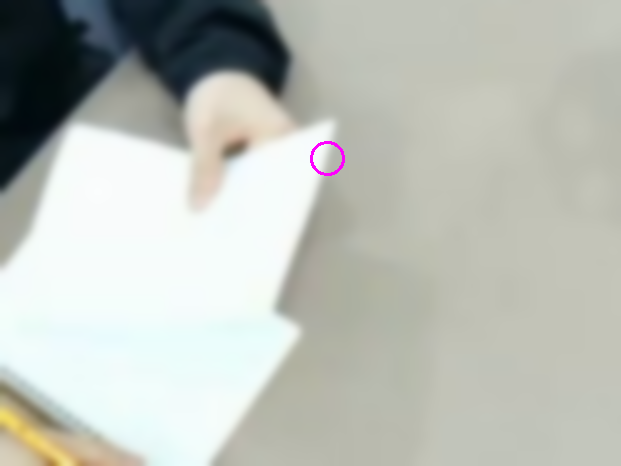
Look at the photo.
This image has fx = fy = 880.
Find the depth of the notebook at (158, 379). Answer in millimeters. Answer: Around 560 mm.
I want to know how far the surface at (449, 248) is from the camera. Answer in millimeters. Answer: I'd say 593 mm.
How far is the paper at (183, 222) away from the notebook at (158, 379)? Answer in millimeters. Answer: Straight line: 107 mm.
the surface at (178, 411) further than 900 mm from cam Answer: no
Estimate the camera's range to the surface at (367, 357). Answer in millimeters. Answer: Roughly 562 mm from the viewpoint.
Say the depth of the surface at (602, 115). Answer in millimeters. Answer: That's 636 mm.
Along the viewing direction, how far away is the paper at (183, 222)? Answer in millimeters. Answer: Close to 586 mm.
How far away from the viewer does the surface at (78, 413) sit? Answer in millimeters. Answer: 552 mm or so.
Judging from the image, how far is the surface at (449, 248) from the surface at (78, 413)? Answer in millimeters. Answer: ~272 mm
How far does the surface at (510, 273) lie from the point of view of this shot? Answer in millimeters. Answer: Around 584 mm.
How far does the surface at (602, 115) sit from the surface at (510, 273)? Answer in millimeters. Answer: Close to 153 mm.
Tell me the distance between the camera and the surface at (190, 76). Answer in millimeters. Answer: About 597 mm from the camera.
